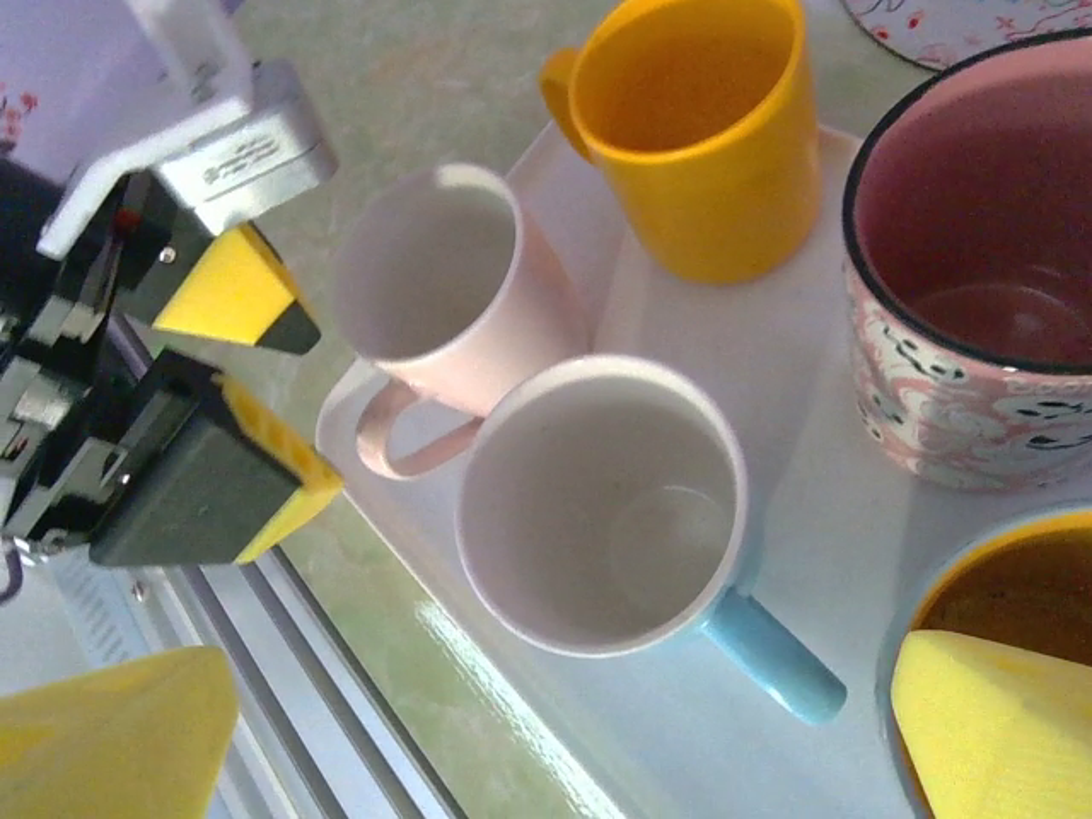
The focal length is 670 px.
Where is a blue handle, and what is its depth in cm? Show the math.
Pixel: (741, 627)
Edge pixels: (754, 681), (795, 638)
Size in pixels = √((795 - 754)² + (681 - 638)²) = 59 px
Physical size ≈ 1.4 cm
Distance = focal length × physical size / size in pixels = 670 × 1.4 / 59 = 15.9 cm
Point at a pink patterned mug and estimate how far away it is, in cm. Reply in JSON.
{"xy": [968, 188], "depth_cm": 19.5}
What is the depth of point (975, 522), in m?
0.227
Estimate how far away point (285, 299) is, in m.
0.277
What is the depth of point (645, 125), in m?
0.283
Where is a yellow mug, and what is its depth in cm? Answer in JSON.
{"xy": [685, 98], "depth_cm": 28.2}
